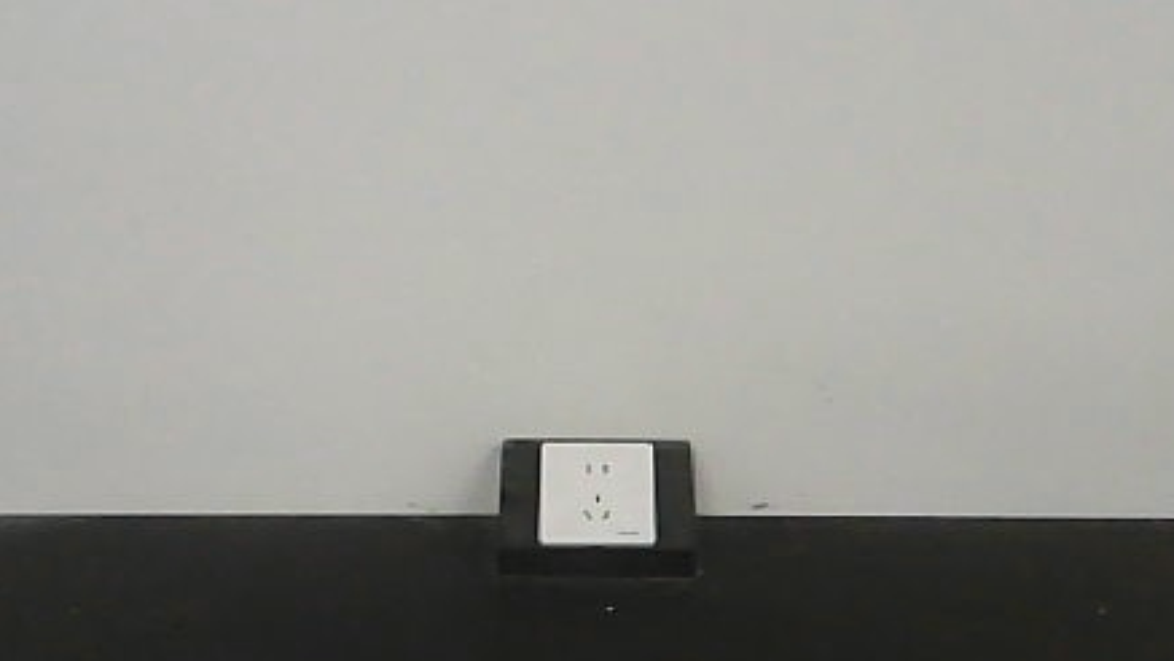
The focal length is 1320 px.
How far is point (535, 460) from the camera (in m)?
1.000
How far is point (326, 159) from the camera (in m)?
0.929
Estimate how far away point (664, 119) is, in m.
0.923
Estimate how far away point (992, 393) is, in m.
1.012
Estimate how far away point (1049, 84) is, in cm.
92.0
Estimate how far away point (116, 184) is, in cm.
94.4
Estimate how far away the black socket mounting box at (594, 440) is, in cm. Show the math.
Actual size: about 15.0 cm
Opposite edges: (498, 442), (691, 439)
Size in the image = sqrt((691 - 498)^2 + (442 - 439)^2) = 193 px
Distance = focal length * actual size / size in the image = 1320 * 15.0 / 193 = 102.6 cm
